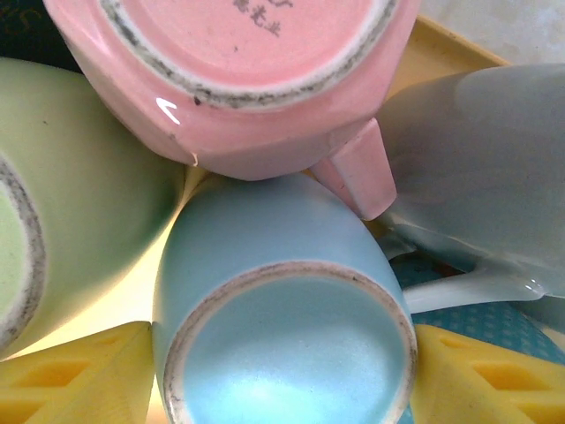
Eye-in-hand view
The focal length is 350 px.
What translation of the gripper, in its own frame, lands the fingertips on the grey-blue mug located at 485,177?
right by 5.7 cm / up by 3.9 cm / forward by 2.2 cm
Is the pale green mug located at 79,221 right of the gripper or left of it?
left
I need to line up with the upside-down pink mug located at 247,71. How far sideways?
left by 0.5 cm
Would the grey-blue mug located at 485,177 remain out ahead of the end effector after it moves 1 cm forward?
yes
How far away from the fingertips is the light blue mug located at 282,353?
2.2 cm
